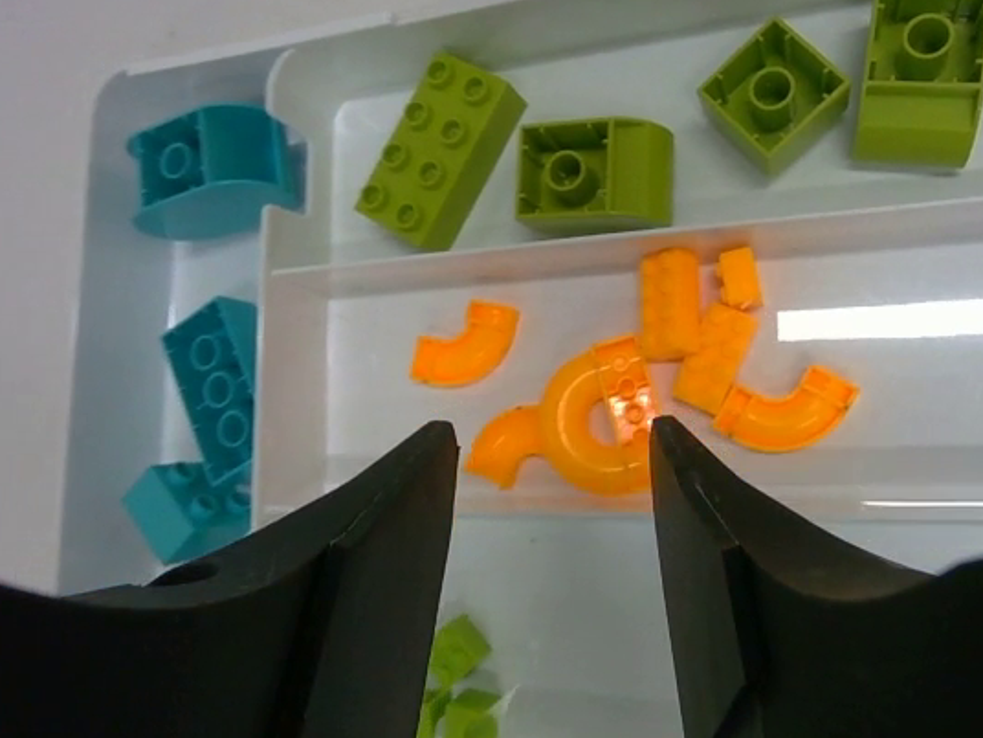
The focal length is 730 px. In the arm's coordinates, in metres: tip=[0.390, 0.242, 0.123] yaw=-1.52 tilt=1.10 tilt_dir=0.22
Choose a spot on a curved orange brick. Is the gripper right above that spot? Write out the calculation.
Curved orange brick: at (457, 362)
Where the gripper would land: (644, 450)
Error right in the image ~ -0.065 m
Error up in the image ~ 0.031 m
Image right, in the arm's axes = (cos(yaw), sin(yaw)) = (cos(-1.52), sin(-1.52)) = (0.051, -0.999)
Image up, in the arm's axes = (-sin(yaw), cos(yaw)) = (0.999, 0.051)
Move = error right * image right + error up * image up = -0.065 * (0.051, -0.999) + 0.031 * (0.999, 0.051) = (0.028, 0.067) m
Target = tip + move = (0.390, 0.242) + (0.028, 0.067) = (0.418, 0.309) m
Distance to move = sqrt(0.028**2 + 0.067**2) = 0.073 m
Lined up (within 0.02 m)? 0.073 >= 0.02, so no
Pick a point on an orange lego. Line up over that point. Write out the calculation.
Orange lego: at (787, 423)
Where the gripper would land: (644, 450)
Error right in the image ~ 0.041 m
Error up in the image ~ 0.007 m
Image right, in the arm's axes = (cos(yaw), sin(yaw)) = (cos(-1.52), sin(-1.52)) = (0.051, -0.999)
Image up, in the arm's axes = (-sin(yaw), cos(yaw)) = (0.999, 0.051)
Move = error right * image right + error up * image up = 0.041 * (0.051, -0.999) + 0.007 * (0.999, 0.051) = (0.009, -0.041) m
Target = tip + move = (0.390, 0.242) + (0.009, -0.041) = (0.399, 0.201) m
Distance to move = sqrt(0.009**2 + (-0.041)**2) = 0.042 m
Lined up before moving (within 0.02 m)? 0.042 >= 0.02, so no
